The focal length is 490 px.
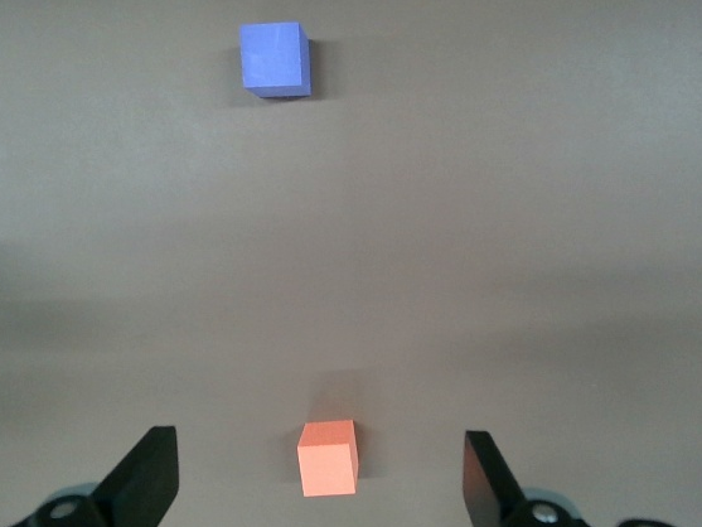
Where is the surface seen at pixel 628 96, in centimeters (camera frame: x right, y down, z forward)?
(30.1, -18.2, 52.1)

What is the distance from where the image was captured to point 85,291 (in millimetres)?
600

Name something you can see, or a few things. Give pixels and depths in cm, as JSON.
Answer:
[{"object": "purple block", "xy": [274, 57], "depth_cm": 48.0}, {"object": "orange block", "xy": [327, 459], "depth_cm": 55.7}]

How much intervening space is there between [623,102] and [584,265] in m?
0.183

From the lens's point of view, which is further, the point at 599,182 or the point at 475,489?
the point at 599,182

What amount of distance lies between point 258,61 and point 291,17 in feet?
0.286

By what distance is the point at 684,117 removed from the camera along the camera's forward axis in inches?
20.51

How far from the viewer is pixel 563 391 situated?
1.919ft

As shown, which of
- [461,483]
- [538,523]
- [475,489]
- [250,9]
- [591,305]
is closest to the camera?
[538,523]

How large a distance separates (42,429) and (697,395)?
0.824 meters

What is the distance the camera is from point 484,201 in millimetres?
551

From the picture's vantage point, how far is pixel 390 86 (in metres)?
0.535

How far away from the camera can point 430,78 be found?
0.531 metres

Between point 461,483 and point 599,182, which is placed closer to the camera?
point 599,182

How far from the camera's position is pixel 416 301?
57.7cm

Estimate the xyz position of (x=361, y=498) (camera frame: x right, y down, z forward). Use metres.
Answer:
(0.013, 0.304, 0.628)

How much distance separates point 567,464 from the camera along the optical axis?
60.1cm

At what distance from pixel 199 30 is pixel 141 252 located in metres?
0.263
